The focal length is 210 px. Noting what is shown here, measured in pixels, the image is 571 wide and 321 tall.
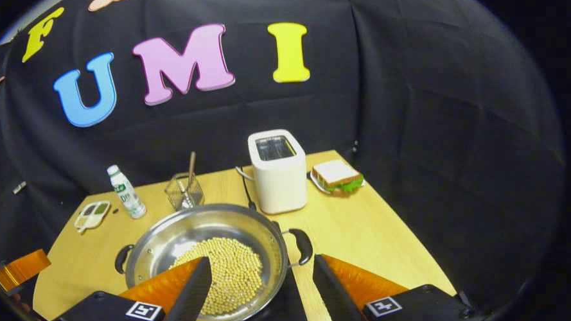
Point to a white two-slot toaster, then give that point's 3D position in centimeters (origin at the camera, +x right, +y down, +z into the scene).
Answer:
(277, 171), at (-1.6, 2.6, 44.1)

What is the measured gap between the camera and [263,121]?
836 millimetres

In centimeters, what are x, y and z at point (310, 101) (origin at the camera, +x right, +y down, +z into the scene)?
(11.3, -28.8, 85.9)

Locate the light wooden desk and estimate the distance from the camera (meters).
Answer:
(361, 236), 0.403 meters

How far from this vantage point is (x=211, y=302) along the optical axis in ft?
0.75

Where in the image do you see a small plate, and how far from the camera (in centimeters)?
(318, 186), 57.1 centimeters

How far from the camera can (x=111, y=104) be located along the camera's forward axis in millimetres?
584

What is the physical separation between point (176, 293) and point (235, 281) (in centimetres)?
24.8

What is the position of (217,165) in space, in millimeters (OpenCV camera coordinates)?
(-296, 26, 863)

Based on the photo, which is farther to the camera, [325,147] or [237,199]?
[325,147]

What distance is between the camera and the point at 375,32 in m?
0.69

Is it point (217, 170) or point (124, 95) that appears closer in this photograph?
point (124, 95)

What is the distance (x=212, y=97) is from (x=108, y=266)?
745 mm

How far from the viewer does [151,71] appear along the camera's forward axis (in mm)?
595

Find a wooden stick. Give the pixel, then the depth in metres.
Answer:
(192, 163), 0.561 metres

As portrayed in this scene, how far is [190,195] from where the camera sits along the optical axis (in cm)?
51.6

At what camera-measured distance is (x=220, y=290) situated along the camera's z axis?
25.6 cm

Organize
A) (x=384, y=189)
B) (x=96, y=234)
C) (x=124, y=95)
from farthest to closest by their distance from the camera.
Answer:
(x=384, y=189), (x=124, y=95), (x=96, y=234)

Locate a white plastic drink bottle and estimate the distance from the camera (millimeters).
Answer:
(126, 192), 472 millimeters

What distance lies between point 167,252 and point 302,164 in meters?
0.36

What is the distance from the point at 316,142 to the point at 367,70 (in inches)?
18.39

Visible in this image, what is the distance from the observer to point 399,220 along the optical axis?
425 mm

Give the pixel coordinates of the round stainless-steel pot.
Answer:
(207, 242)
